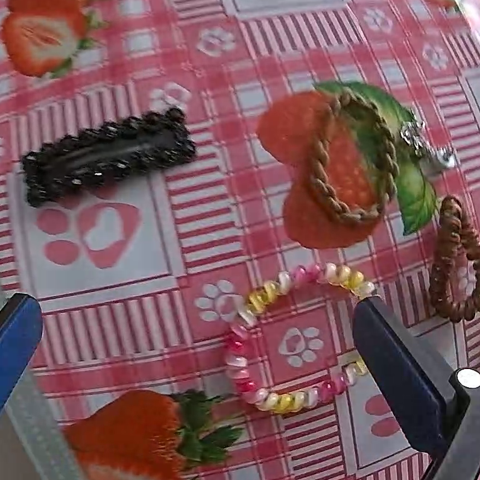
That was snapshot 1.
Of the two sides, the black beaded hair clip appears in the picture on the left.
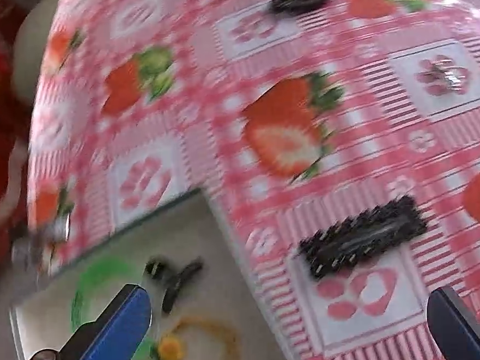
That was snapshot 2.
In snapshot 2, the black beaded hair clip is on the right.
